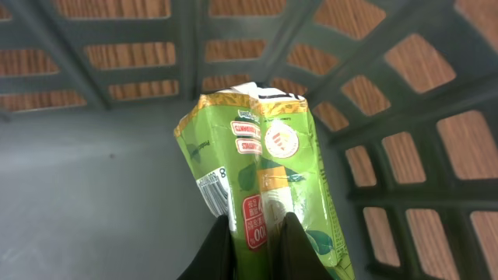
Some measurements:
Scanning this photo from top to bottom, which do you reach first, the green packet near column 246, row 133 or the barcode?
the green packet

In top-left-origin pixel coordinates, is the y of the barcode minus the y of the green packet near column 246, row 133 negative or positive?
positive

